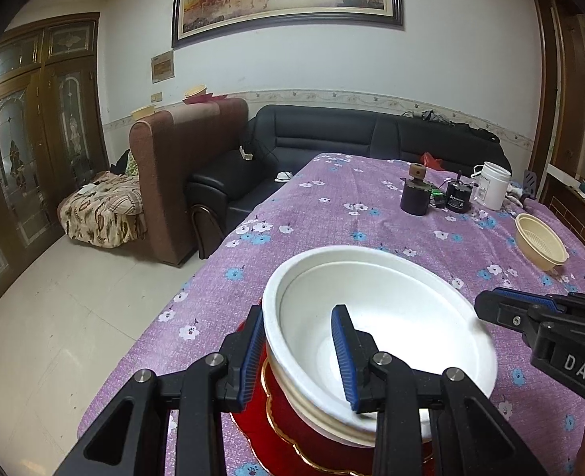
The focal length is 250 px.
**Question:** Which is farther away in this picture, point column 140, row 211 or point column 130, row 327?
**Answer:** Point column 140, row 211

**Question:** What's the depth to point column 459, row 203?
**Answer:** 0.44 m

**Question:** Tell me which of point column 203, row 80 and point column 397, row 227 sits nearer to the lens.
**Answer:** Point column 397, row 227

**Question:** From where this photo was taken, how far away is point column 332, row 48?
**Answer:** 1.36 m

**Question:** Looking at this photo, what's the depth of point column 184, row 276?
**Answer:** 1.39 m

